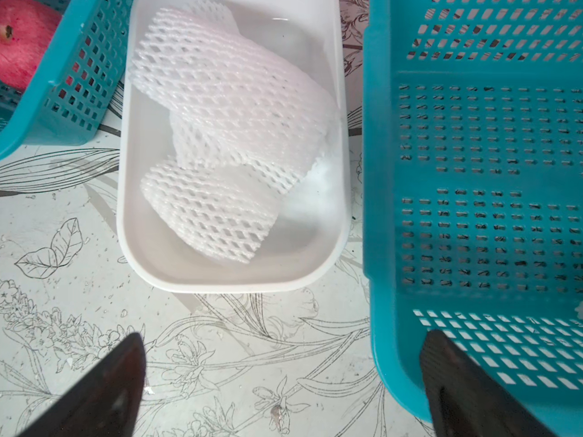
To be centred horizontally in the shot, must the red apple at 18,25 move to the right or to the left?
Right
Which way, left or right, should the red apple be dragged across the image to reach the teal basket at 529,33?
Right
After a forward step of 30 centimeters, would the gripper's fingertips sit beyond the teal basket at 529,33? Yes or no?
Yes
